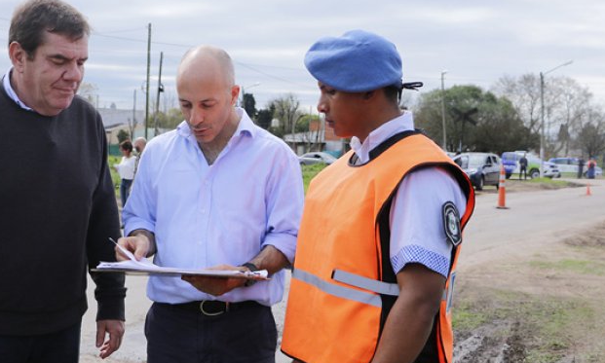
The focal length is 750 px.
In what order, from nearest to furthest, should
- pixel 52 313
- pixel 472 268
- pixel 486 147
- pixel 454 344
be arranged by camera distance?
pixel 52 313 < pixel 454 344 < pixel 472 268 < pixel 486 147

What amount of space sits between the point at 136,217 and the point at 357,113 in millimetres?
1158

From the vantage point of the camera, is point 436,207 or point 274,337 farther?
point 274,337

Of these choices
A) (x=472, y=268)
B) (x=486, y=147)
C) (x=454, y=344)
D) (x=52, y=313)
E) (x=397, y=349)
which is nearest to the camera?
(x=397, y=349)

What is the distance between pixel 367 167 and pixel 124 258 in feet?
3.40

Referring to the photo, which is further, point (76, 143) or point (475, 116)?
point (475, 116)

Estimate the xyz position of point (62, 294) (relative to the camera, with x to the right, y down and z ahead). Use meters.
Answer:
(-0.98, 0.46, 3.05)

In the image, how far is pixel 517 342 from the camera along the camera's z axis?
6100 mm

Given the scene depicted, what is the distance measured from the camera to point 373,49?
2469 millimetres

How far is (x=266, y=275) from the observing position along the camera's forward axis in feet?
8.74

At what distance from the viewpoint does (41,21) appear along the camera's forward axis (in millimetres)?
2841

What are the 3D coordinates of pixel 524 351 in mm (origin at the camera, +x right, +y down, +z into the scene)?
(1740, 1335, 5814)

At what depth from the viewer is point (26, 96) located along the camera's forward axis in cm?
294

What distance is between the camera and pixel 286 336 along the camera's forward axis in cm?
270

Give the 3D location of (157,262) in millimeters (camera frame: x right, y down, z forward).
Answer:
(-597, 333, 3068)

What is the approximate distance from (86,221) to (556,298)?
5.96 meters

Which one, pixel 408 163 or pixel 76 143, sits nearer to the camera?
pixel 408 163

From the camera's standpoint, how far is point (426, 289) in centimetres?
226

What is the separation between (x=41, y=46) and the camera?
2.86 metres

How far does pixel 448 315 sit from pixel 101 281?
1679mm

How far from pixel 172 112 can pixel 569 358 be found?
3019 inches

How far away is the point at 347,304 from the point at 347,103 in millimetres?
674

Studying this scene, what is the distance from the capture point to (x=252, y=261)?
2.88 meters
